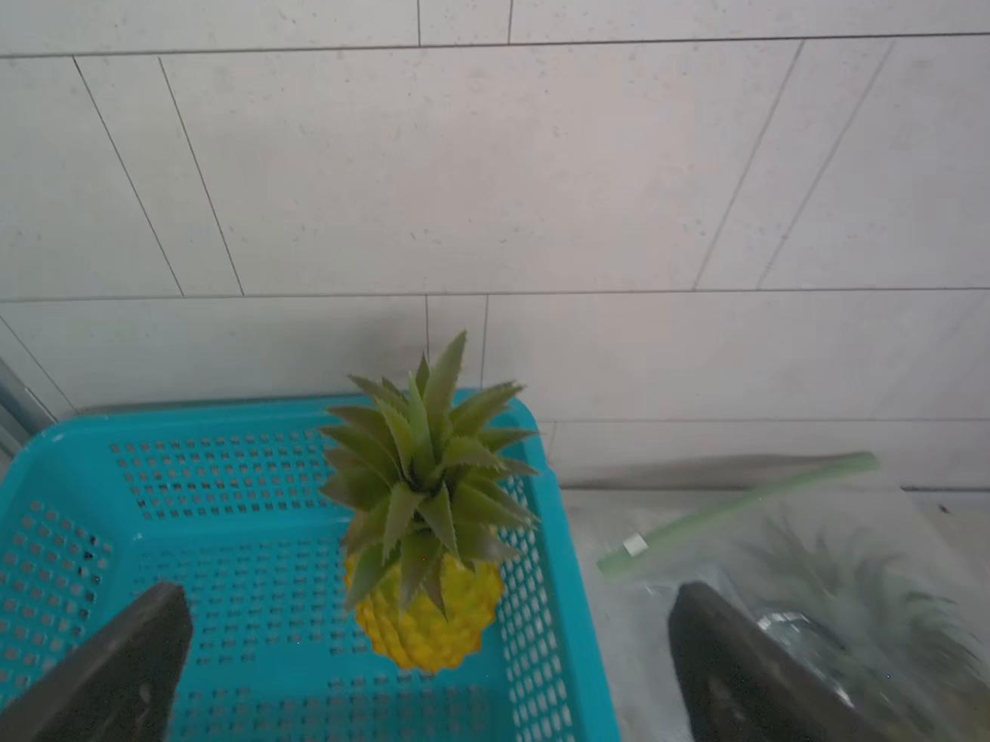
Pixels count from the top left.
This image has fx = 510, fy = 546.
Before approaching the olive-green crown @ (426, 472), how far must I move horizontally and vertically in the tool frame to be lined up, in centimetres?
0.3 centimetres to the left; 8.1 centimetres down.
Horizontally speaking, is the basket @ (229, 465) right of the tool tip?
No.
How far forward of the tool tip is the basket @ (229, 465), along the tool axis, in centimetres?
21.9 centimetres.
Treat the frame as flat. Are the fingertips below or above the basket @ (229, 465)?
Below.
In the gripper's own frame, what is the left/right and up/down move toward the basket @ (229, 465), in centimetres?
14.7 centimetres to the left; 17.2 centimetres down.
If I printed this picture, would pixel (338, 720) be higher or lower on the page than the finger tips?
Lower.
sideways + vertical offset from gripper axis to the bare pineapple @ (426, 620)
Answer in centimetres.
0.3 centimetres to the left; 16.3 centimetres down.
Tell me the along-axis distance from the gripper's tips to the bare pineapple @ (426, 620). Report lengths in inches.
4.0 inches.
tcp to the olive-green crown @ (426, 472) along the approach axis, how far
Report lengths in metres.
0.116 metres.
